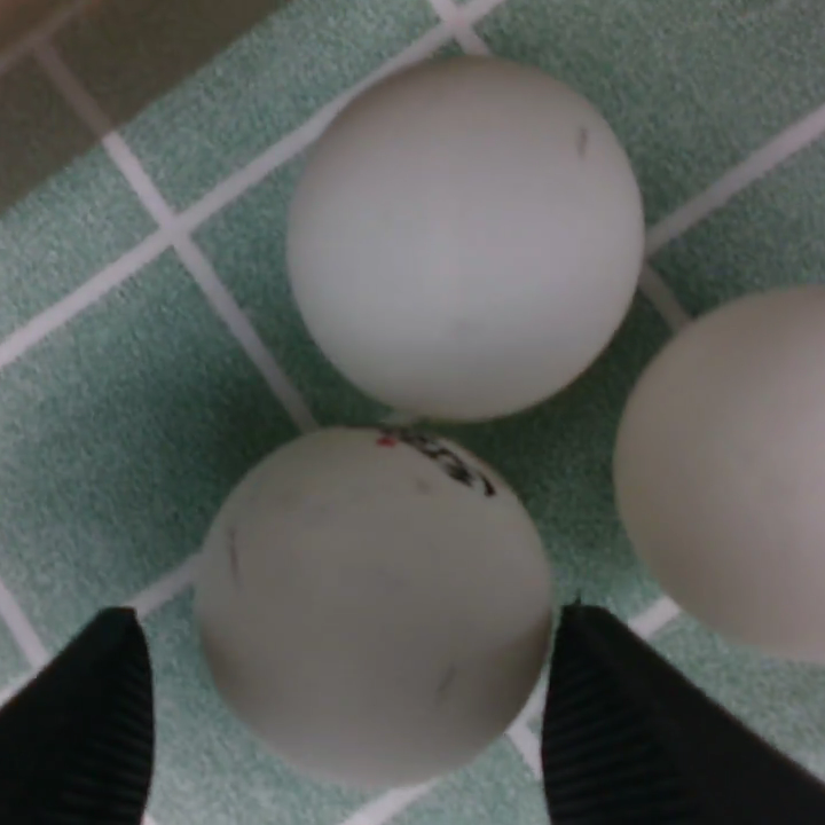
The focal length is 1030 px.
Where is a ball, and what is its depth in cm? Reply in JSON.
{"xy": [465, 236], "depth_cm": 10.9}
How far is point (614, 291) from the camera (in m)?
0.12
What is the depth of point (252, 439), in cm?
14.2
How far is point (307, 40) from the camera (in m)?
0.15
